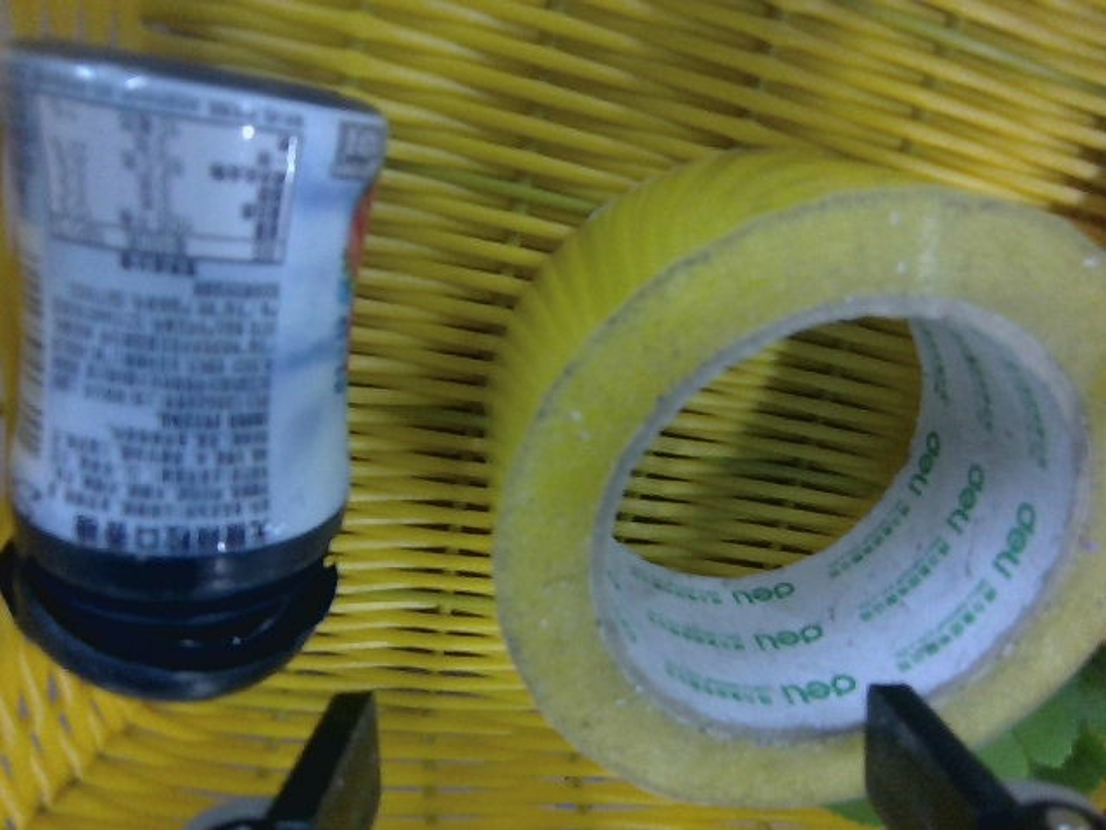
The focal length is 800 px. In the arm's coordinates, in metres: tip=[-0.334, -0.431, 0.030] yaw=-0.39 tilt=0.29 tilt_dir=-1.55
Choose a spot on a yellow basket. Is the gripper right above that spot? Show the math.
Yellow basket: at (519, 106)
Going straight down, the gripper lands at: (616, 706)
Error right in the picture ≈ -0.012 m
Error up in the picture ≈ 0.112 m
Picture right, in the arm's axes = (cos(yaw), sin(yaw)) = (cos(-0.39), sin(-0.39)) = (0.925, -0.380)
Picture up, in the arm's axes = (-sin(yaw), cos(yaw)) = (0.380, 0.925)
Move = error right × picture right + error up × picture up = -0.012 × (0.925, -0.380) + 0.112 × (0.380, 0.925) = (0.031, 0.108) m
New position = tip + move = (-0.334, -0.431) + (0.031, 0.108) = (-0.303, -0.323) m
Length of the move = √(0.031² + 0.108²) = 0.112 m
Lined up (within 0.02 m)? 0.112 ≥ 0.02, so no
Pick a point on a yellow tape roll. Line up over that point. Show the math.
Yellow tape roll: at (564, 417)
Going straight down, the gripper lands at: (616, 706)
Error right in the picture ≈ -0.012 m
Error up in the picture ≈ 0.072 m
Picture right, in the arm's axes = (cos(yaw), sin(yaw)) = (cos(-0.39), sin(-0.39)) = (0.925, -0.380)
Picture up, in the arm's axes = (-sin(yaw), cos(yaw)) = (0.380, 0.925)
Move = error right × picture right + error up × picture up = -0.012 × (0.925, -0.380) + 0.072 × (0.380, 0.925) = (0.016, 0.071) m
New position = tip + move = (-0.334, -0.431) + (0.016, 0.071) = (-0.318, -0.360) m
Length of the move = √(0.016² + 0.071²) = 0.073 m
Lined up already (within 0.02 m)? 0.073 ≥ 0.02, so no
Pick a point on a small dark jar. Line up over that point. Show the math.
Small dark jar: at (171, 346)
Going straight down, the gripper lands at: (616, 706)
Error right in the picture ≈ -0.061 m
Error up in the picture ≈ 0.085 m
Picture right, in the arm's axes = (cos(yaw), sin(yaw)) = (cos(-0.39), sin(-0.39)) = (0.925, -0.380)
Picture up, in the arm's axes = (-sin(yaw), cos(yaw)) = (0.380, 0.925)
Move = error right × picture right + error up × picture up = -0.061 × (0.925, -0.380) + 0.085 × (0.380, 0.925) = (-0.024, 0.102) m
New position = tip + move = (-0.334, -0.431) + (-0.024, 0.102) = (-0.358, -0.329) m
Length of the move = √((-0.024)² + 0.102²) = 0.105 m
Lined up already (within 0.02 m)? 0.105 ≥ 0.02, so no
